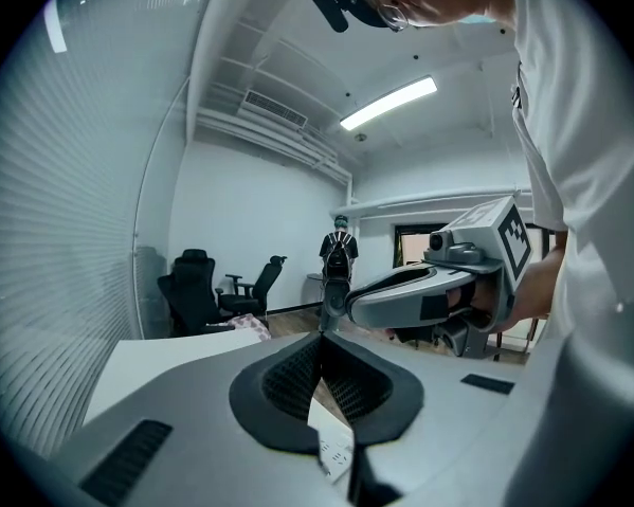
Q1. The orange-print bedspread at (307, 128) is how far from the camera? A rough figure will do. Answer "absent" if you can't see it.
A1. absent

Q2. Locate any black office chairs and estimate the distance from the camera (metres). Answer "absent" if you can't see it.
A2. (197, 285), 1.3 meters

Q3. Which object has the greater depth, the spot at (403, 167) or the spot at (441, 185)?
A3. The spot at (403, 167) lies farther out.

